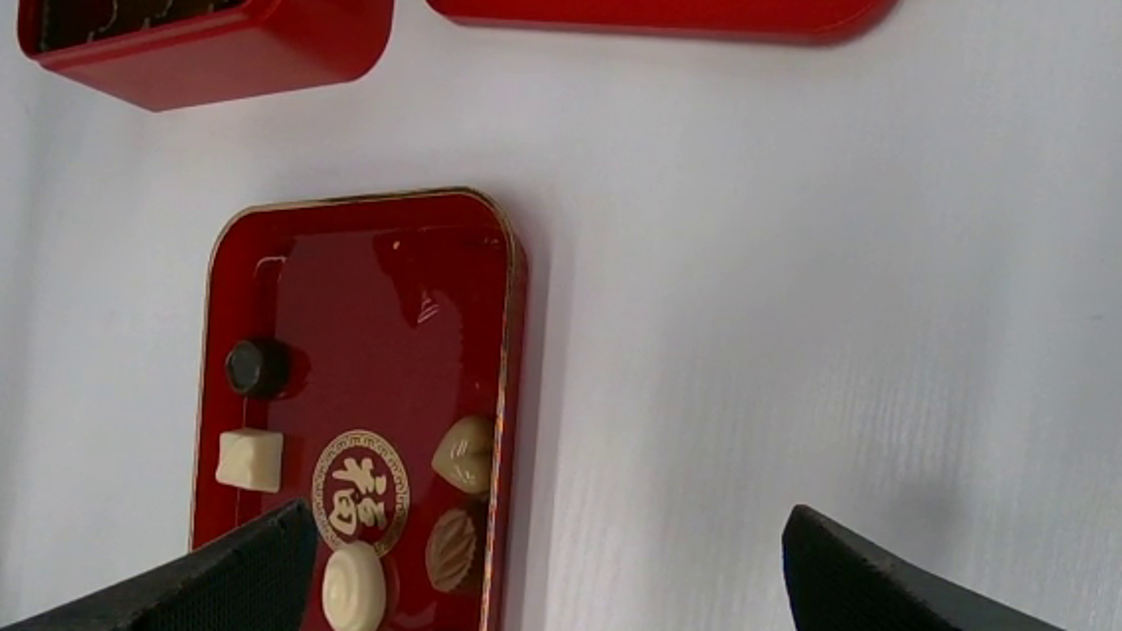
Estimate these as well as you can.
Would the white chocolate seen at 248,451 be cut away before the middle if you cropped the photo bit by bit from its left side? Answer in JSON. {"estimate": "yes"}
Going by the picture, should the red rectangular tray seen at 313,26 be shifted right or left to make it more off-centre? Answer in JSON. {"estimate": "left"}
